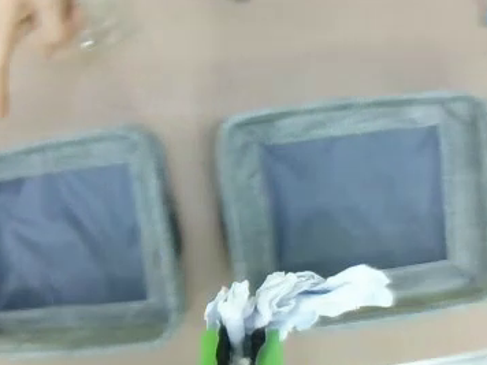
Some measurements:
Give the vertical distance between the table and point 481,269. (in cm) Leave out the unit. 4.0
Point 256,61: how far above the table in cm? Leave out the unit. 0.0
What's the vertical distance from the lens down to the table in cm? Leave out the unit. 54.7
